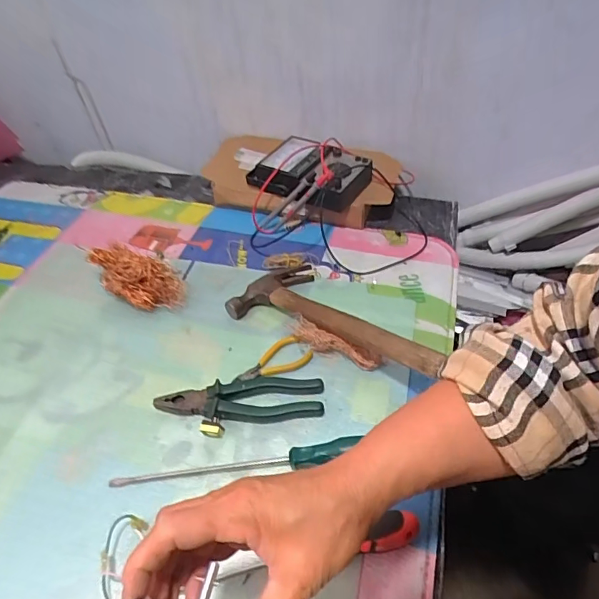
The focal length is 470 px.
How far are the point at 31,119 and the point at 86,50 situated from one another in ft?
0.721

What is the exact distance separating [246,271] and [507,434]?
1.539ft

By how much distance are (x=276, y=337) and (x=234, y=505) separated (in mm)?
354

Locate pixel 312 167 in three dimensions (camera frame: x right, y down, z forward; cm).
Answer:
(2.0, -20.1, 71.4)

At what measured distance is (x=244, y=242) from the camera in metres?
0.737

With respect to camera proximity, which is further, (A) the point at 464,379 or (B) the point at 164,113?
(B) the point at 164,113

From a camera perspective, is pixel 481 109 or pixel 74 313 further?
pixel 481 109

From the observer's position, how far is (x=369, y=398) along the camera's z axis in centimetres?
54.8

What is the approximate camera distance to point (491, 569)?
26.96 inches

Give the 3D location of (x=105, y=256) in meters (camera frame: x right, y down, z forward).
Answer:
(-0.268, -0.060, 0.649)

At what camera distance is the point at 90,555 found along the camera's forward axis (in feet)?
1.502

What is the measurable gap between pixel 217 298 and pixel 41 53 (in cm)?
55.7

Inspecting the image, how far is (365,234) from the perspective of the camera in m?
0.749

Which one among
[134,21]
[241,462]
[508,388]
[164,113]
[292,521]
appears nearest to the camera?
[292,521]

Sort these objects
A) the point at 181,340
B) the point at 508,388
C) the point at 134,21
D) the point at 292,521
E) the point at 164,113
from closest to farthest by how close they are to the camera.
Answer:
the point at 292,521
the point at 508,388
the point at 181,340
the point at 134,21
the point at 164,113

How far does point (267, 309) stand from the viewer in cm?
64.3

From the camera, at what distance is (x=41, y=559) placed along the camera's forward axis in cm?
45.8

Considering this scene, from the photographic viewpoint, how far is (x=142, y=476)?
19.87 inches

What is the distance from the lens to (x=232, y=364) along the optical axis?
595 mm

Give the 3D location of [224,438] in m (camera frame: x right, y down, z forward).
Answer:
(-0.084, 0.156, 0.528)

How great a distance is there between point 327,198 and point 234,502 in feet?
1.733

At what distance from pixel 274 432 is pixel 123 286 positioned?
29.5 cm

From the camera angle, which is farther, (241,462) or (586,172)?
(586,172)
